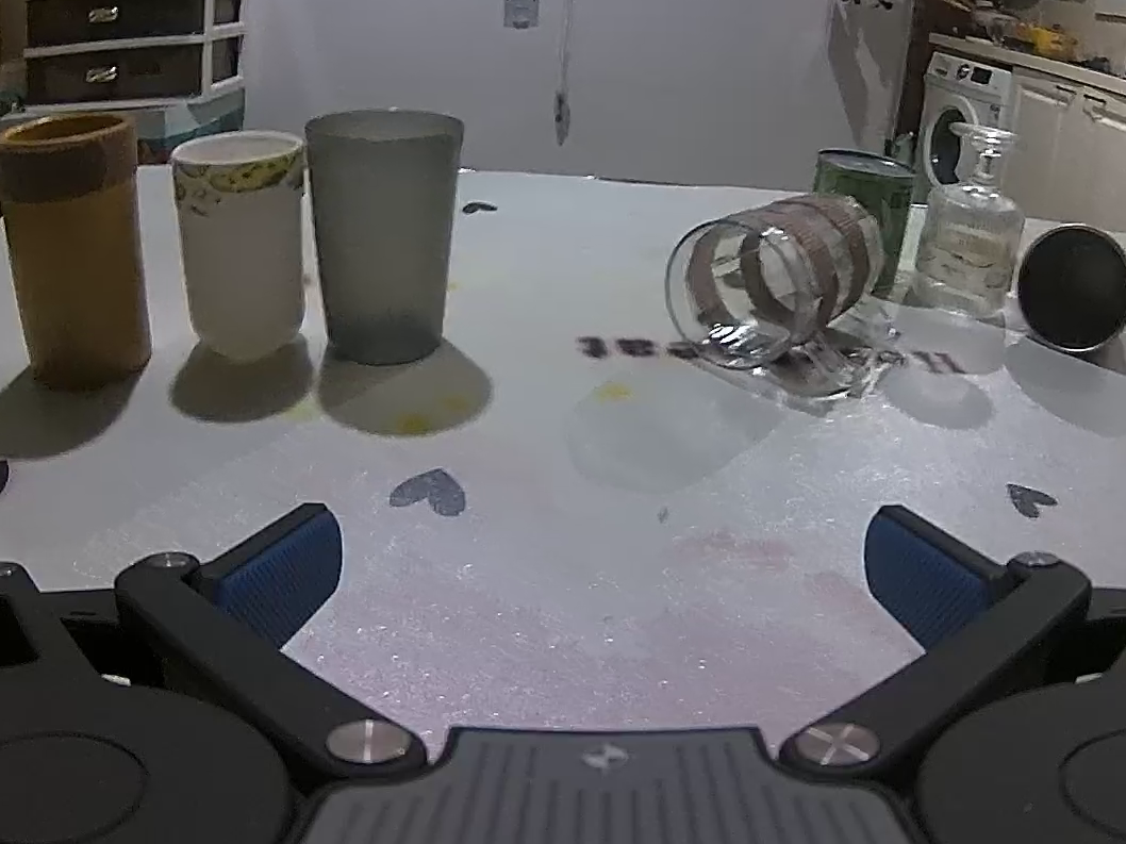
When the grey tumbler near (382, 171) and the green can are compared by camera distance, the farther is the green can.
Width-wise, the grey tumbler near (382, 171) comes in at 0.062 m.
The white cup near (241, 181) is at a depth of 0.307 m.
